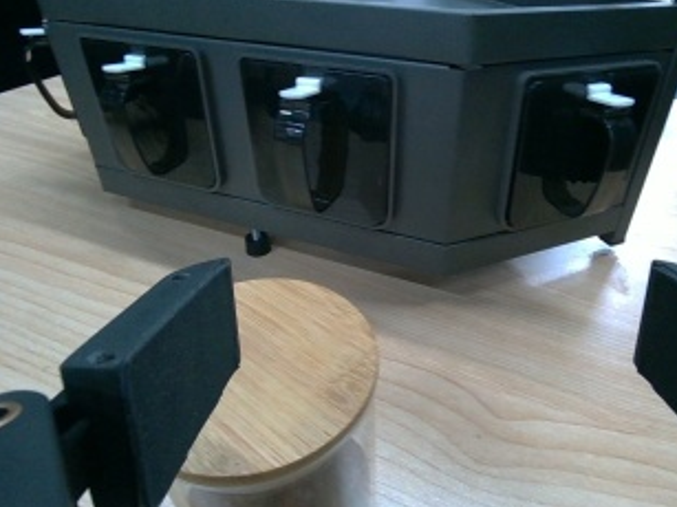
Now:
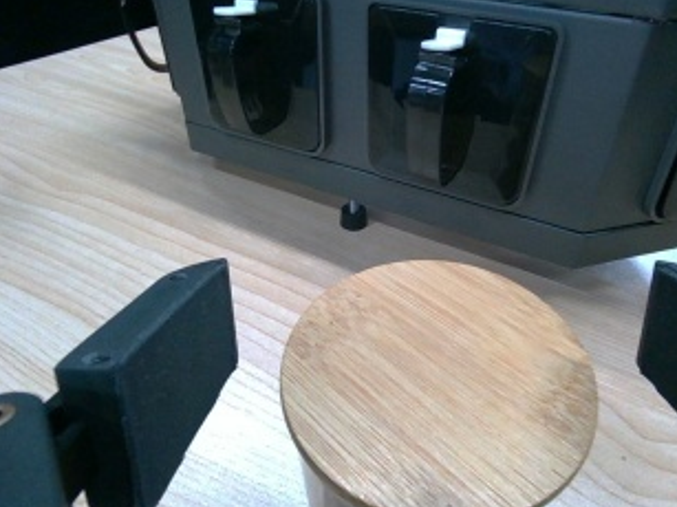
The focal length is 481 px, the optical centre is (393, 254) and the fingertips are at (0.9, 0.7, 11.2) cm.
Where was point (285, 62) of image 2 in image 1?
[177, 110]
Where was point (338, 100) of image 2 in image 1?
[227, 141]
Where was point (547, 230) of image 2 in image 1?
[417, 244]
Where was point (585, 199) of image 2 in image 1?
[441, 216]
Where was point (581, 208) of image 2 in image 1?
[440, 223]
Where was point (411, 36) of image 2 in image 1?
[278, 84]
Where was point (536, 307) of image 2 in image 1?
[346, 310]
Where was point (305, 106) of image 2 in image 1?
[200, 148]
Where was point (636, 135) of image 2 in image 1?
[473, 159]
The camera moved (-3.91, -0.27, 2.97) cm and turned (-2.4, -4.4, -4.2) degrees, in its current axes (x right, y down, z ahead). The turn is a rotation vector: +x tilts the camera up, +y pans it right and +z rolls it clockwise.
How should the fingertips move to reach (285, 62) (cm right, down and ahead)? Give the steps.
In image 1: (177, 110)
Lens distortion: small
Corrected for the turn = (177, 110) rotated by (2.4, 4.4, 4.2) degrees = (229, 79)
Disparity in x = 229 - 285 = -56 px
Pixels from centre = 229 - 393 = -164 px
Depth = (focal length × move right - pixels from centre × move ahead) / disparity = (481 × (-3.91) - (-164) × 2.97) / (-56) = (-1880.71 - (-487.08)) / (-56) = -1393.63 / (-56) = 24.9 cm
Right of the camera = (x - centre x) × depth / focal length = (285 - 393) × 24.9 / 481 = -5.6 cm
Down from the camera = (y - centre y) × depth / focal length = (62 - 254) × 24.9 / 481 = -9.9 cm
From the fingertips = (right, down, depth) - fingertips = (-5.6, -9.9, 24.9) - (0.9, 0.7, 11.2) = (-6.5, -10.6, 13.7) cm
Between the fingers? no
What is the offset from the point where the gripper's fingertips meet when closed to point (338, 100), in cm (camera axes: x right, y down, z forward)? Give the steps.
In image 1: (227, 141)
Lens distortion: small
Corrected for the turn = (227, 141) rotated by (2.4, 4.4, 4.2) degrees = (275, 112)
Disparity in x = 275 - 338 = -63 px
Pixels from centre = 275 - 393 = -118 px
Depth = (focal length × move right - pixels from centre × move ahead) / disparity = (481 × (-3.91) - (-118) × 2.97) / (-63) = (-1880.71 - (-350.46)) / (-63) = -1530.25 / (-63) = 24.3 cm
Right of the camera = (x - centre x) × depth / focal length = (338 - 393) × 24.3 / 481 = -2.8 cm
Down from the camera = (y - centre y) × depth / focal length = (100 - 254) × 24.3 / 481 = -7.8 cm
From the fingertips = (right, down, depth) - fingertips = (-2.8, -7.8, 24.3) - (0.9, 0.7, 11.2) = (-3.7, -8.5, 13.1) cm
Between the fingers? no
